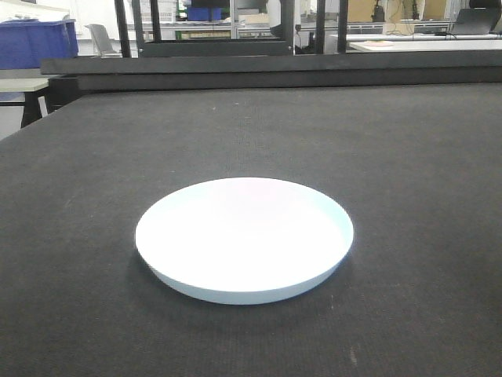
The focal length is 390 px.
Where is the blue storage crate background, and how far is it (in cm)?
(24, 43), 155.8 cm
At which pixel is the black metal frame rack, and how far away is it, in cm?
(158, 47), 175.2 cm
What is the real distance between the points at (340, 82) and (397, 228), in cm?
71.6
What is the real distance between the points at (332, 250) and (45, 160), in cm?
44.5
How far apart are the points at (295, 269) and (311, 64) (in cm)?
78.3
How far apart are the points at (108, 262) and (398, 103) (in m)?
0.699
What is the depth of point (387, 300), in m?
0.273
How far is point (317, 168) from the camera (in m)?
0.510
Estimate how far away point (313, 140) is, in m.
0.616
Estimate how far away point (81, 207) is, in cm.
41.6
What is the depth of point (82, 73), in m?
1.004
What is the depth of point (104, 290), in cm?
28.9
